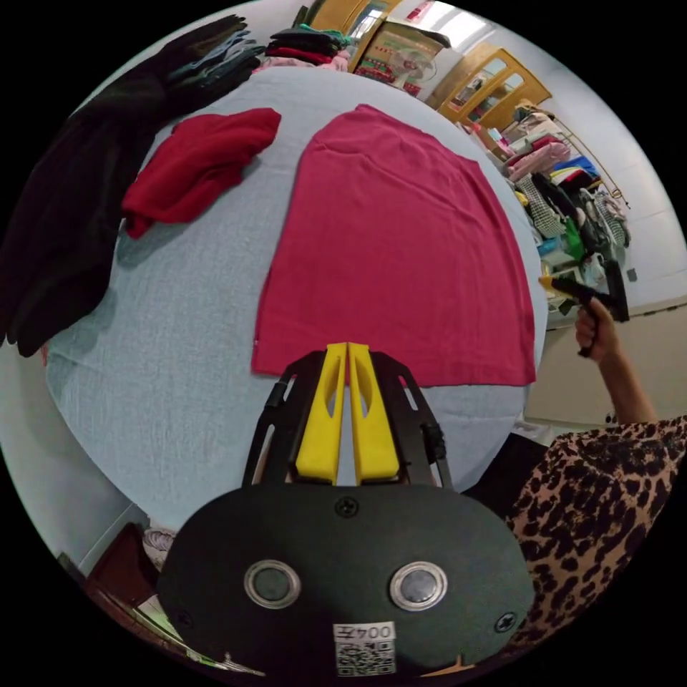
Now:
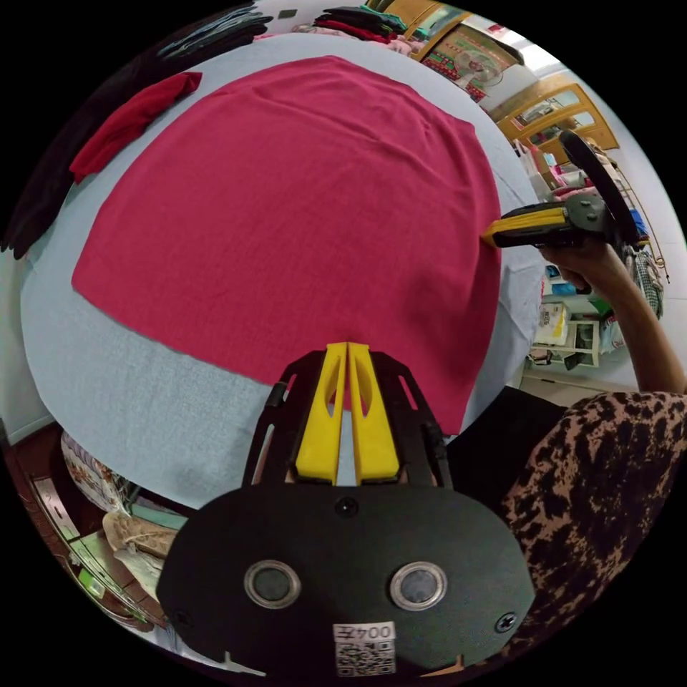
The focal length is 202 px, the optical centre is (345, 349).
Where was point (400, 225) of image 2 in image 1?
[490, 274]
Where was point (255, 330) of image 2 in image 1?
[466, 357]
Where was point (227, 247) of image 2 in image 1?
[438, 310]
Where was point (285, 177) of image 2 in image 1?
[440, 252]
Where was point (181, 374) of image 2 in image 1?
[435, 402]
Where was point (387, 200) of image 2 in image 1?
[481, 258]
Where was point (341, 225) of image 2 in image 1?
[475, 283]
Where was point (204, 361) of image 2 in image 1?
[447, 386]
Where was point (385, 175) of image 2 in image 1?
[473, 239]
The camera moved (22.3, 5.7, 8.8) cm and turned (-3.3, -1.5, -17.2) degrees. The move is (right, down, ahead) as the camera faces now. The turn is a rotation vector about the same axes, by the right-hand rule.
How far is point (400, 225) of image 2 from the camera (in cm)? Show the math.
In image 1: (490, 274)
Lens distortion: too large to triangulate
Estimated depth ≈ 17.1 cm
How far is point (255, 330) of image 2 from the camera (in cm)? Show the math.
In image 1: (466, 357)
Lens distortion: too large to triangulate
Estimated depth ≈ 14.5 cm
